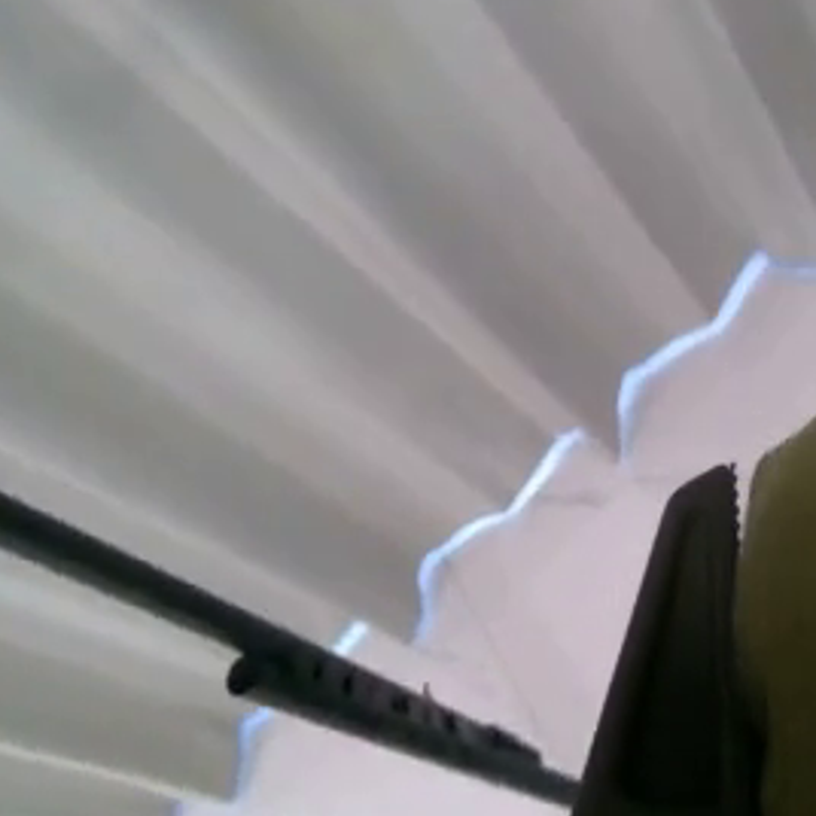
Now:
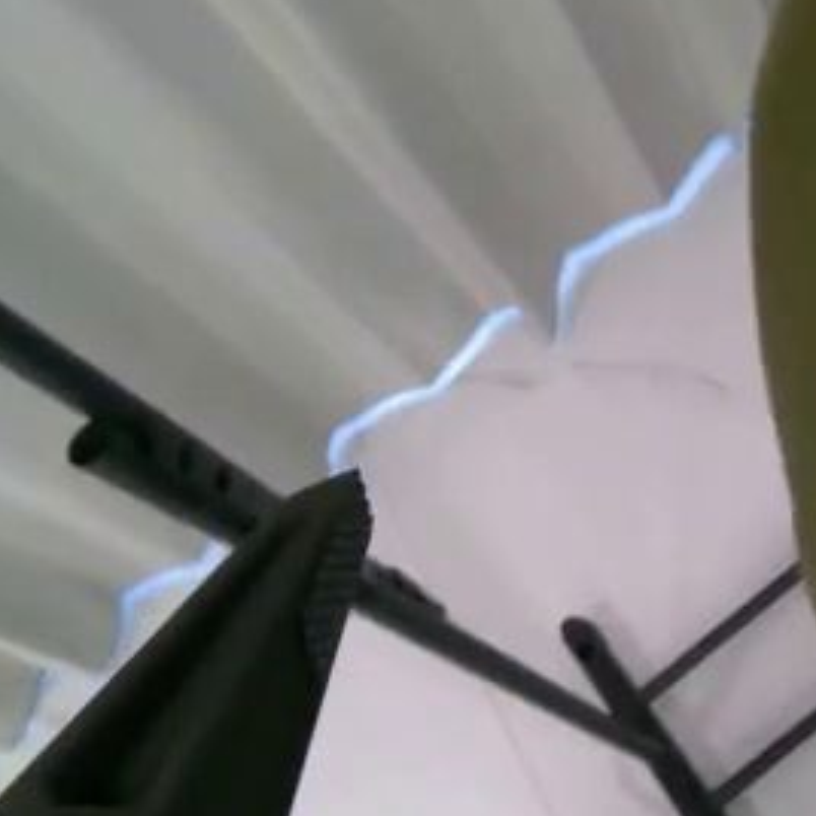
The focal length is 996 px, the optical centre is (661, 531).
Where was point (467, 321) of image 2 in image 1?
[537, 449]
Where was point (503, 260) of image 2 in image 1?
[563, 389]
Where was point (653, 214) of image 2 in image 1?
[699, 331]
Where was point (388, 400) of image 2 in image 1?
[469, 526]
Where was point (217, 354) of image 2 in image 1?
[315, 505]
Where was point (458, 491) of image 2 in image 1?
[540, 608]
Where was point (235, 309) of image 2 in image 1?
[328, 463]
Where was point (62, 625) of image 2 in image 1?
[189, 756]
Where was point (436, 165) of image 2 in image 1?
[498, 317]
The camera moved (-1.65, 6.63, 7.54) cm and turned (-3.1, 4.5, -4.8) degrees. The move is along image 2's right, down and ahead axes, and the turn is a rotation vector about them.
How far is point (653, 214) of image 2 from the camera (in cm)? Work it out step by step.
In image 1: (699, 331)
Lens distortion: small
Without the rotation = (699, 331) rotated by (3.1, -4.5, 4.8) degrees = (640, 275)
Disparity in y = 275 - 214 = 61 px
Pixels from centre = 275 - 531 = -256 px
Depth = (focal length · move down - pixels from centre · move ahead) / disparity = (996 · 6.63 - (-256) · 7.54) / 61 = (6603.48 - (-1930.24)) / 61 = 8533.72 / 61 = 139.9 cm
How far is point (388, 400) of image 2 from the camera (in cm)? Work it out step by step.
In image 1: (469, 526)
Lens distortion: small
Without the rotation = (469, 526) rotated by (3.1, -4.5, 4.8) degrees = (389, 452)
Disparity in y = 452 - 400 = 52 px
Pixels from centre = 452 - 531 = -79 px
Depth = (focal length · move down - pixels from centre · move ahead) / disparity = (996 · 6.63 - (-79) · 7.54) / 52 = (6603.48 - (-595.66)) / 52 = 7199.14 / 52 = 138.4 cm
